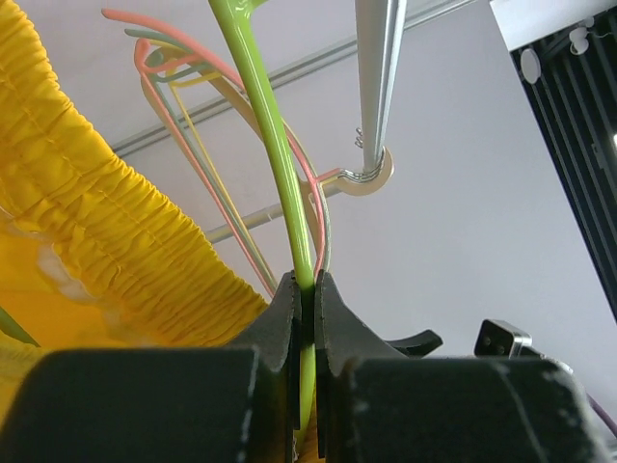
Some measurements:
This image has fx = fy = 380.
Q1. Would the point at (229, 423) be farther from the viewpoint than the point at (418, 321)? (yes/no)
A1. no

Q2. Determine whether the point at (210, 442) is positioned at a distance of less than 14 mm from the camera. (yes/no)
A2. no

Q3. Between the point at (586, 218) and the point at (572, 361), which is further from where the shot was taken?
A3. the point at (586, 218)

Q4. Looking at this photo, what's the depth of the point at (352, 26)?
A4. approx. 767 mm

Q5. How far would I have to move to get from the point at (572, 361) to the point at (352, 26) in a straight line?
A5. approx. 864 mm

